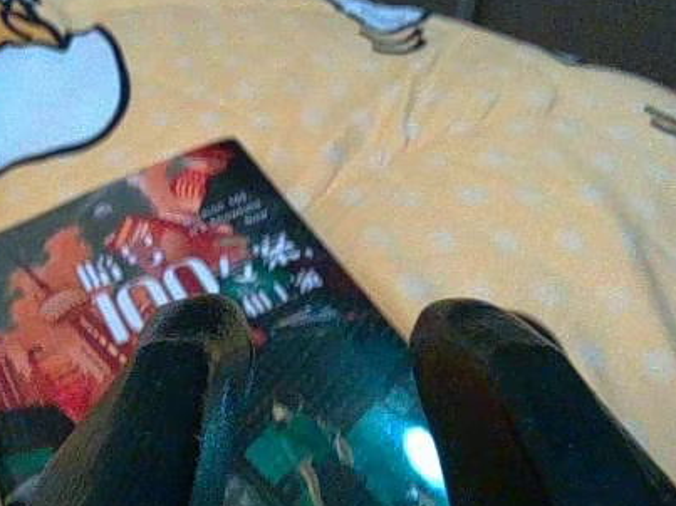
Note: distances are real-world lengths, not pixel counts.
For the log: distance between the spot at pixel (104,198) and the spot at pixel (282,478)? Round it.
Approx. 15 centimetres.
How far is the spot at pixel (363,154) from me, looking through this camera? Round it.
Approx. 32 centimetres.
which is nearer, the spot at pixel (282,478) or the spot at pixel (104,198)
The spot at pixel (282,478).
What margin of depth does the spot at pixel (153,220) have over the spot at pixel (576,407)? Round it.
Approx. 21 centimetres.
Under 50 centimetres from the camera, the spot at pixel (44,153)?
Yes.
